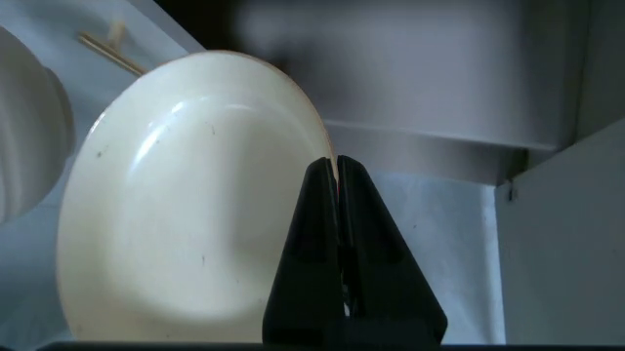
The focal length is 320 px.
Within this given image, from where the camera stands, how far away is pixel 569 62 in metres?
0.398

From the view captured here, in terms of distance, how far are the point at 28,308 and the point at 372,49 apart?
30.70 inches

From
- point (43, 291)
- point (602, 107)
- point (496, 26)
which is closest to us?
point (602, 107)

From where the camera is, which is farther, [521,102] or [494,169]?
[494,169]

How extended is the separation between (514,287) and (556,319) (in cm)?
15.4

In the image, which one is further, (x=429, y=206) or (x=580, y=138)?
(x=429, y=206)

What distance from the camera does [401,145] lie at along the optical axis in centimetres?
70.4

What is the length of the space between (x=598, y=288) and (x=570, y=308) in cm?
6.0

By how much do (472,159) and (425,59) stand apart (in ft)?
0.947

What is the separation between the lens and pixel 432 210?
77.5 cm

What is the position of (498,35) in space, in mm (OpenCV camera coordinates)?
(256, -192, 438)

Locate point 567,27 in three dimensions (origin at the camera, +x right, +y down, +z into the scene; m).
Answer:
(0.329, -0.190, 0.410)

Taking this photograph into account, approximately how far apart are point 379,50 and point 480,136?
19.6cm

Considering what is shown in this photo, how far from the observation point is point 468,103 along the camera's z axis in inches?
17.07

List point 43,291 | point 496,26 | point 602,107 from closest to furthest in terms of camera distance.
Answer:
point 602,107
point 496,26
point 43,291

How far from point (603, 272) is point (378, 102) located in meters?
0.314

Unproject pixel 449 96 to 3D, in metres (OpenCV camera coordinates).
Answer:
(0.191, -0.110, 0.444)

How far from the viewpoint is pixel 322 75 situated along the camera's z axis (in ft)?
1.662

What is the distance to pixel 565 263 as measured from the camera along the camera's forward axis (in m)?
0.342

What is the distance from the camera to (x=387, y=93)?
1.547 feet

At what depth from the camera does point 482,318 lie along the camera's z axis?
713mm

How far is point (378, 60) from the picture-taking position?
0.485 meters

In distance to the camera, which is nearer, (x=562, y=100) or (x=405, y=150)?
(x=562, y=100)
